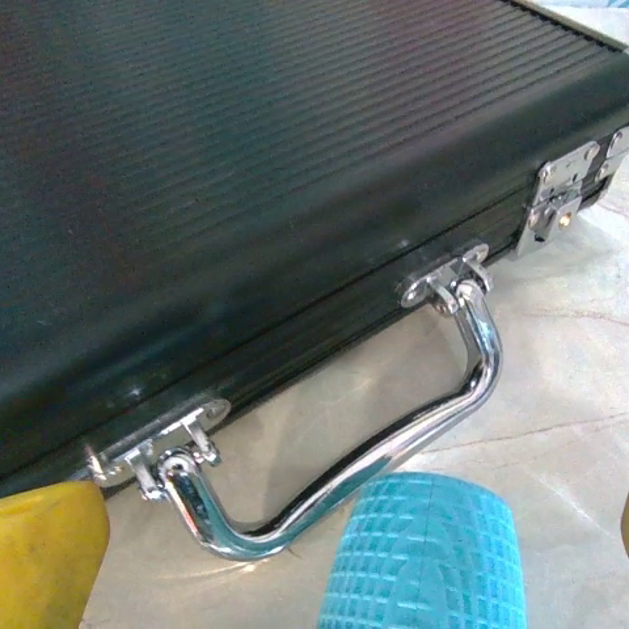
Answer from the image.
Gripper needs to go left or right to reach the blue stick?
right
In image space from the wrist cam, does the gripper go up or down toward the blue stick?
down
